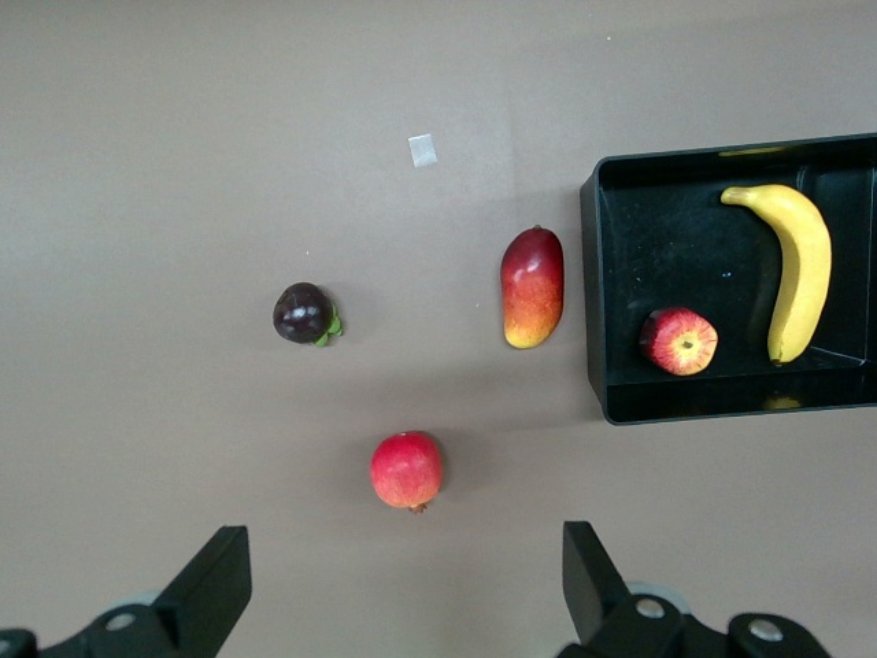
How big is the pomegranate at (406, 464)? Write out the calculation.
Real size: about 7.5 cm
Edges: (406, 432), (406, 506)
Size in the image = 506 - 432 = 74 px
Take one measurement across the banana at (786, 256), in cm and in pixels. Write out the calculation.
Real size: about 16.1 cm
Edges: (765, 185), (812, 338)
Size in the image = sqrt((812 - 765)^2 + (338 - 185)^2) = 160 px
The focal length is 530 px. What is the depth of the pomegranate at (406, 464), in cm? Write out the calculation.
Distance = focal length * real size / size in the image = 530 * 7.5 / 74 = 53.7 cm
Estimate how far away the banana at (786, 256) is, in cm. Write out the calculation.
Distance = focal length * real size / size in the image = 530 * 16.1 / 160 = 53.3 cm
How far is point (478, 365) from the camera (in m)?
0.583
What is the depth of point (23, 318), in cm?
58.9
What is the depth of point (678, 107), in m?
0.533
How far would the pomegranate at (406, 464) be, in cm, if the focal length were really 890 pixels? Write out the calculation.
Distance = focal length * real size / size in the image = 890 * 7.5 / 74 = 90.2 cm
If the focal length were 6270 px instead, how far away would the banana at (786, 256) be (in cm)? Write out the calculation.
Distance = focal length * real size / size in the image = 6270 * 16.1 / 160 = 630.9 cm
